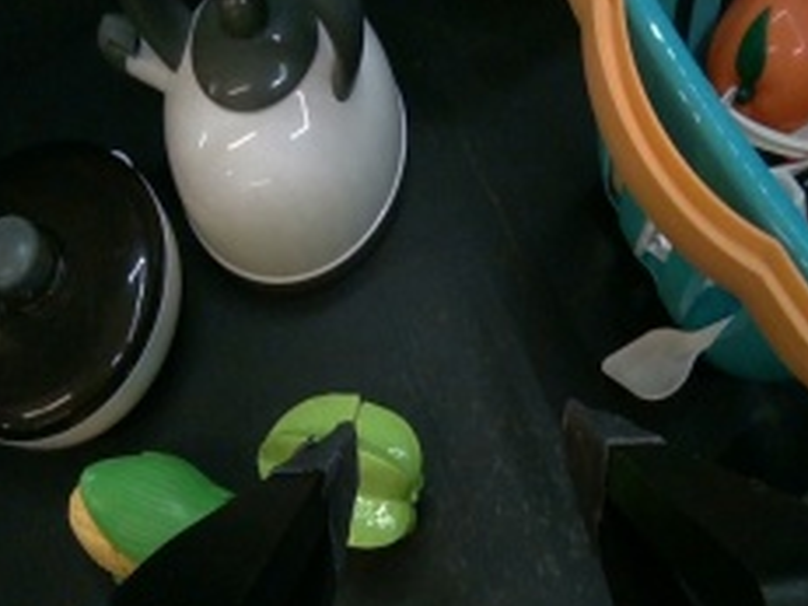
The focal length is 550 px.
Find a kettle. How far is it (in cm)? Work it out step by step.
Position in the image: (285, 117)
Edge pixels: (166, 128), (368, 25)
Size in pixels = √((368 - 166)² + (128 - 25)²) = 227 px
True size ≈ 10.4 cm
Distance from the camera = focal length · true size / size in pixels = 550 · 10.4 / 227 = 25.2 cm
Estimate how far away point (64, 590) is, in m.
0.256
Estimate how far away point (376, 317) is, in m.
0.281
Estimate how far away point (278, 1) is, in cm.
23.0
